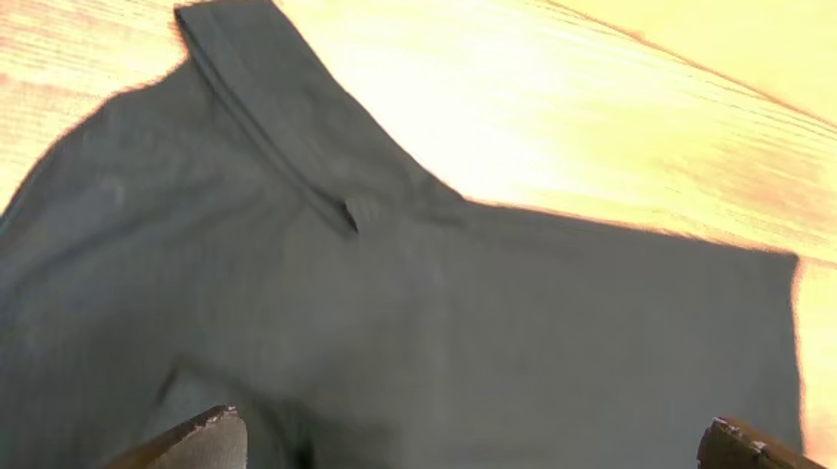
Input: What distance lies between the dark fabric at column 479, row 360 and the tips of the gripper?
Output: 21.9 cm
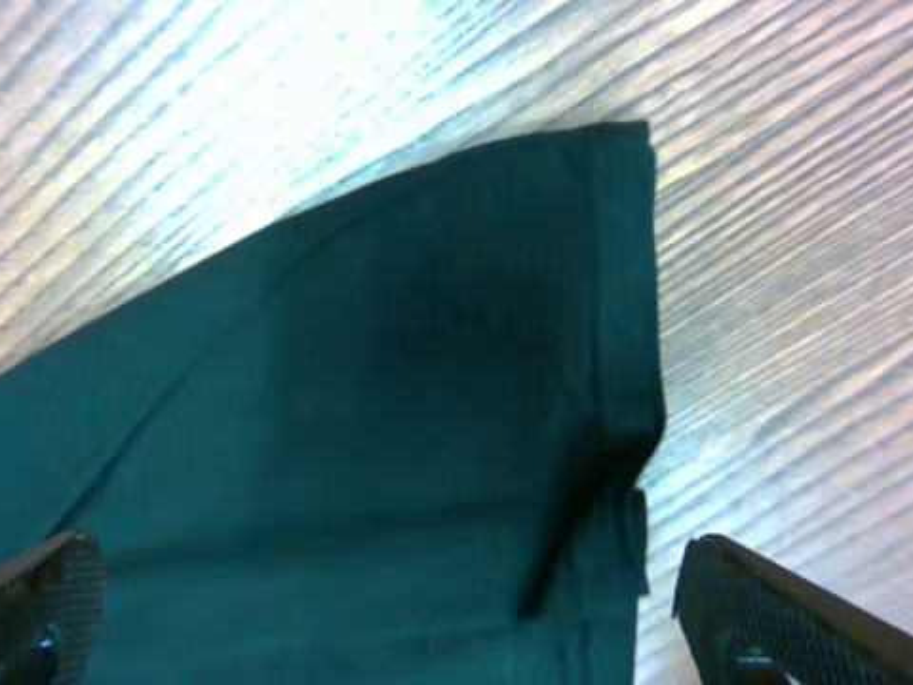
Input: What distance lies between the dark fabric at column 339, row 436 and the tips of the gripper?
Output: 13.8 cm
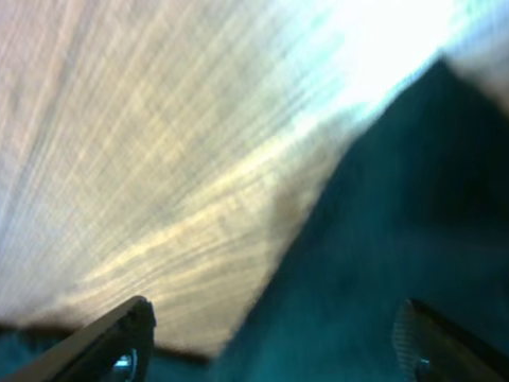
Input: What distance lies between the dark fabric at column 457, row 223 and the tips of the gripper?
Output: 7.0 cm
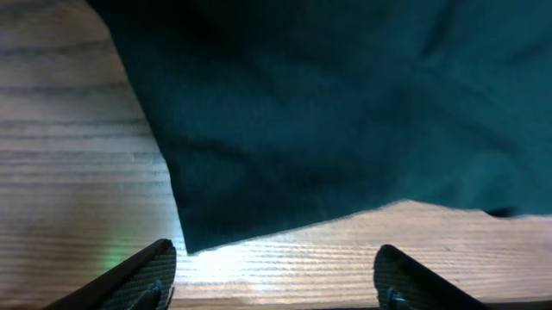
Input: What distance lies between the dark fabric at column 338, row 107 and the tips of the gripper?
Output: 5.7 cm
